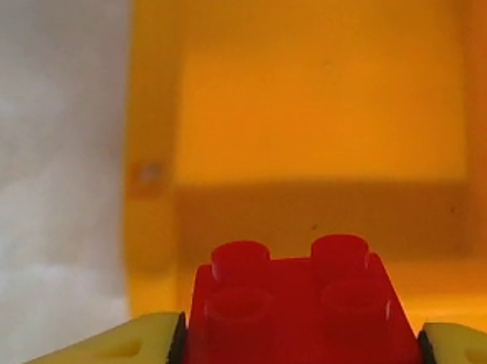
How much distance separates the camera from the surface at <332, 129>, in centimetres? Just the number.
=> 21.3
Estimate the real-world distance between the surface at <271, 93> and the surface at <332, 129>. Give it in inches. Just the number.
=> 0.9
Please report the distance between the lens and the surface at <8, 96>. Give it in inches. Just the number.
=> 7.9
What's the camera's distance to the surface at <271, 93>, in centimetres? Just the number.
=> 21.0
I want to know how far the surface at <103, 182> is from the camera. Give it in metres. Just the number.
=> 0.206
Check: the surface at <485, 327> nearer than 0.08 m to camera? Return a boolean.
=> False
